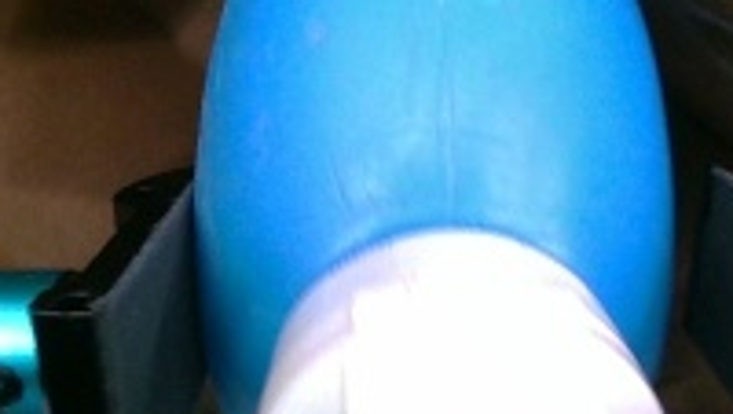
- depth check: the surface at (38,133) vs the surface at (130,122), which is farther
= surface at (130,122)
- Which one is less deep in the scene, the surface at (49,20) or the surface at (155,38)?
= surface at (49,20)
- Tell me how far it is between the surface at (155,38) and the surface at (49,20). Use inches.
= 2.0
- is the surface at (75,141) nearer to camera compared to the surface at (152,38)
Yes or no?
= yes
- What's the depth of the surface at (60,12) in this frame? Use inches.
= 7.7
